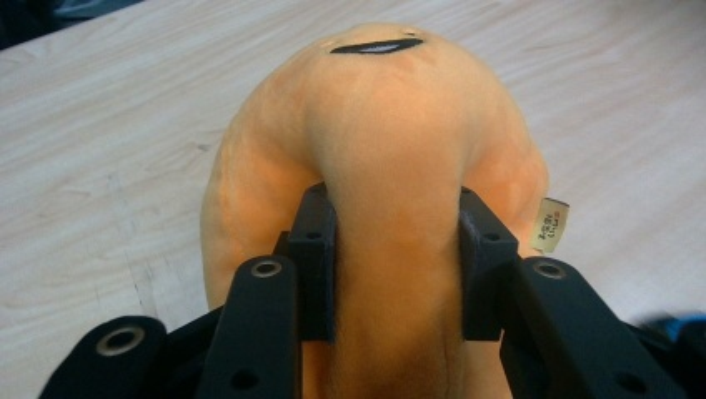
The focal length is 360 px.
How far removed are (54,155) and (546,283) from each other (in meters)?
0.319

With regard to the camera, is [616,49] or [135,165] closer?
[135,165]

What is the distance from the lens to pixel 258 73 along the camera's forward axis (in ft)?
0.930

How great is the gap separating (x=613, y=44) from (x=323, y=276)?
31.6cm

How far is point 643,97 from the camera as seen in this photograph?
248 millimetres

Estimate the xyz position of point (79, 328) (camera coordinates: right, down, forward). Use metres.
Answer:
(-0.150, 0.070, 0.196)

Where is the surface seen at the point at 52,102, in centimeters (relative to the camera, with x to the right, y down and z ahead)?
(-23.9, -7.8, 28.5)

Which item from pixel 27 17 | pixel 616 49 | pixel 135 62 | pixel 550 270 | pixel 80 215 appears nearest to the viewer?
pixel 550 270

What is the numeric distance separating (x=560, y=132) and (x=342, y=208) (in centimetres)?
21.0

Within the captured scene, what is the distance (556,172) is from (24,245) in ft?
1.098

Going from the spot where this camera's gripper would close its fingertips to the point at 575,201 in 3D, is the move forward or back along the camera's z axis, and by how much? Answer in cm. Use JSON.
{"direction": "forward", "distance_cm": 9.9}

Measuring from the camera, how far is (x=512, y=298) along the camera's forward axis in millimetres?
75

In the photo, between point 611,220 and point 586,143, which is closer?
point 611,220

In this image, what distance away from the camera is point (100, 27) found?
0.329 meters

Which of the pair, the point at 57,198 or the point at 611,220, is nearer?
the point at 611,220

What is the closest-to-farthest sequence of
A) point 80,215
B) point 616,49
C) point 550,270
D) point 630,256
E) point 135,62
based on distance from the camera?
point 550,270 → point 630,256 → point 80,215 → point 616,49 → point 135,62

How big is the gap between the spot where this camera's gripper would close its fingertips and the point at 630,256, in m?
0.164

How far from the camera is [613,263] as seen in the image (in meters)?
0.193

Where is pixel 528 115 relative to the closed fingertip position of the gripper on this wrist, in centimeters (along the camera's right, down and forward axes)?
(11.1, -6.5, 13.3)

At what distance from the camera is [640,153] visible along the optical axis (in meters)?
0.226

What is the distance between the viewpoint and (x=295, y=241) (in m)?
0.077

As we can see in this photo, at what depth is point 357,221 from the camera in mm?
85

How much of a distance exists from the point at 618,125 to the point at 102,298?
0.337 metres

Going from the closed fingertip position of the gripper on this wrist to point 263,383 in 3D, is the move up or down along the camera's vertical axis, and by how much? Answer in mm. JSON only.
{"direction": "down", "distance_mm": 17}

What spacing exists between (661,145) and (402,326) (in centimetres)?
24.4

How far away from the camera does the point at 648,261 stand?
193 mm

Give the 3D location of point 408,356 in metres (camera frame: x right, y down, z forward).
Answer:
(0.013, 0.036, 0.082)
